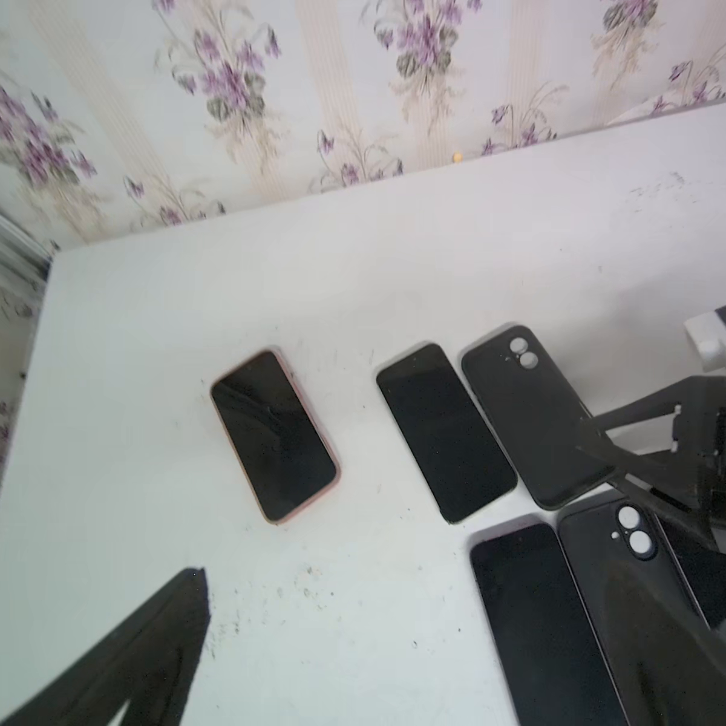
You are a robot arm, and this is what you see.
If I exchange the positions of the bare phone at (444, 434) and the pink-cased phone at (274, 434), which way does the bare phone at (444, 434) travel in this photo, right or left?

left

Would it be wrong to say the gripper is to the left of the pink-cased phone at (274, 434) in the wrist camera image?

yes

